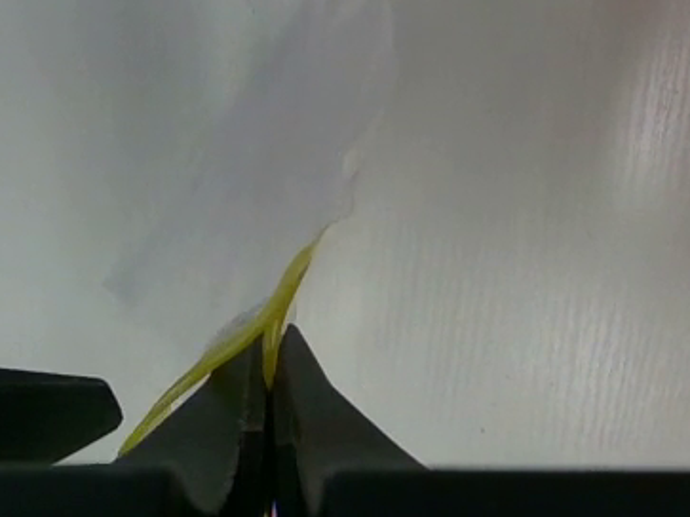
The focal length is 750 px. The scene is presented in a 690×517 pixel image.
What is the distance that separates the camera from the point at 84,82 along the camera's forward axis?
25.6cm

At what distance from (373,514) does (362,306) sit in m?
0.22

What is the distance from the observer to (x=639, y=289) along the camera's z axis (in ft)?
0.73

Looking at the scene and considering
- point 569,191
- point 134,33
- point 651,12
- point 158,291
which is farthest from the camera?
point 158,291

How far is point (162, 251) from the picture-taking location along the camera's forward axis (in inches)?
10.55

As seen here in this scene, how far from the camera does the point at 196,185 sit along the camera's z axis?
256mm

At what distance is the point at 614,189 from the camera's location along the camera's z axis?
0.22 m

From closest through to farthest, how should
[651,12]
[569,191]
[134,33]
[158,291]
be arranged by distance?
[651,12] → [569,191] → [134,33] → [158,291]

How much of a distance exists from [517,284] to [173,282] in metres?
0.12

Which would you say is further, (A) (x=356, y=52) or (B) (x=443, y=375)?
(B) (x=443, y=375)

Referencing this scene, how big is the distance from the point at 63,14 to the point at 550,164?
0.17 meters

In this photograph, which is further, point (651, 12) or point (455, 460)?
point (455, 460)

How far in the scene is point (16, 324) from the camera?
0.30 m

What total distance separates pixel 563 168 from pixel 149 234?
144 millimetres

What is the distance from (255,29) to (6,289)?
15.4cm

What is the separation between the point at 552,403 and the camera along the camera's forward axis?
24.1cm

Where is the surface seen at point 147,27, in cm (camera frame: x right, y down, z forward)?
(-6.6, -7.8, 24.3)

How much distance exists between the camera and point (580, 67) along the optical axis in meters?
0.21

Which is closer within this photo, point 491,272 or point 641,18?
point 641,18

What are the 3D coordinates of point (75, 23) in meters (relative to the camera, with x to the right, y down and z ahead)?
(-0.094, -0.082, 0.251)

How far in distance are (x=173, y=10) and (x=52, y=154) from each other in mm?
75

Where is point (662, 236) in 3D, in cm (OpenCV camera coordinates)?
(8.8, -0.6, 21.6)

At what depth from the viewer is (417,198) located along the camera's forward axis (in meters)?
0.23
